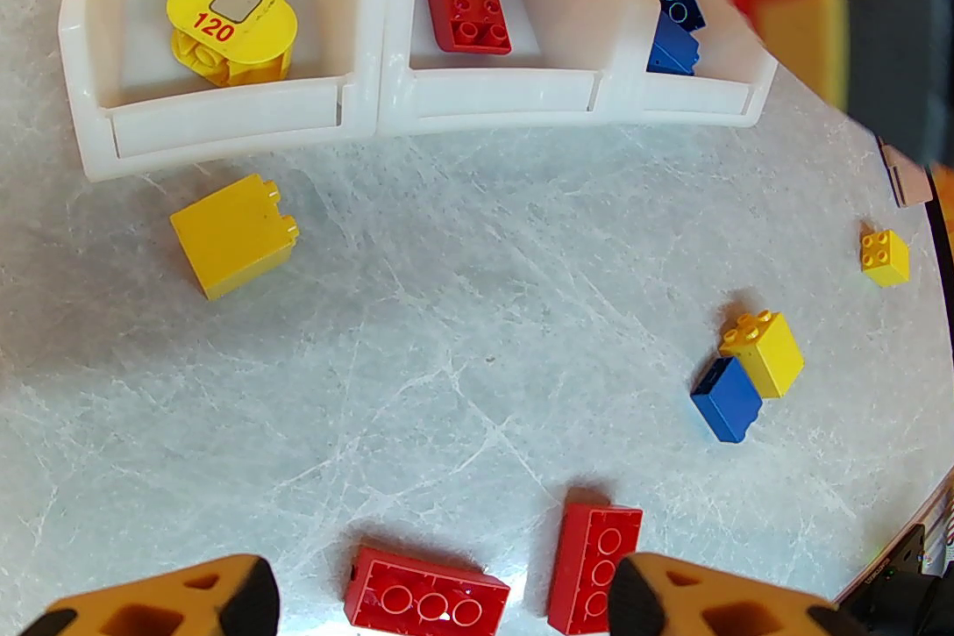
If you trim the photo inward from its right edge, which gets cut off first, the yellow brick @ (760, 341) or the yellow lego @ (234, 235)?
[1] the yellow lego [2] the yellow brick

[2]

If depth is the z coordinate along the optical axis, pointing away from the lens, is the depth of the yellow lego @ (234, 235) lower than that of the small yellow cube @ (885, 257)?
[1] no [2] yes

[2]

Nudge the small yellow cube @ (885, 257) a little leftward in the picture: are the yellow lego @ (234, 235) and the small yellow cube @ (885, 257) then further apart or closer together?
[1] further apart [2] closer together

[2]

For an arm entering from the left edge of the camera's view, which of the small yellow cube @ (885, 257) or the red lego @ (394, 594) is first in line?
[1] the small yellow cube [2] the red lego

[2]

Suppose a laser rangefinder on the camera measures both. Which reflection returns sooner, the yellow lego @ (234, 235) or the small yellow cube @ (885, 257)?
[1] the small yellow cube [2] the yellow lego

[2]

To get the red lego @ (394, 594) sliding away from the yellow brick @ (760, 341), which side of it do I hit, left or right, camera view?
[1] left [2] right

[2]

